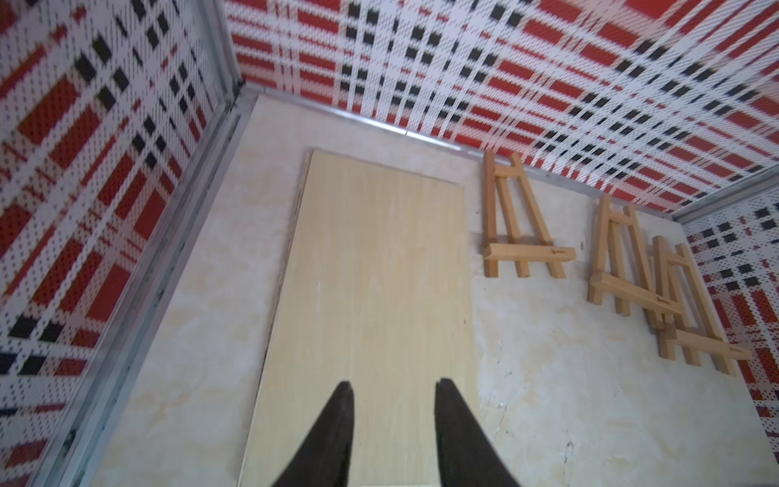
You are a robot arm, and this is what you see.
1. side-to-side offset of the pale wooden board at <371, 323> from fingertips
Left 32 mm.
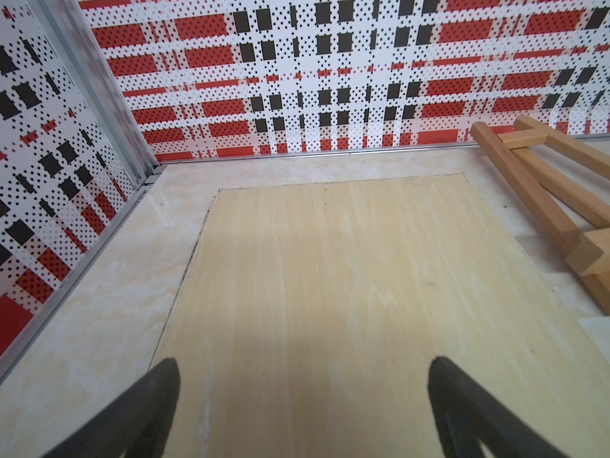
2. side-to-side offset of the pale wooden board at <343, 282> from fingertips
Right 35 mm.
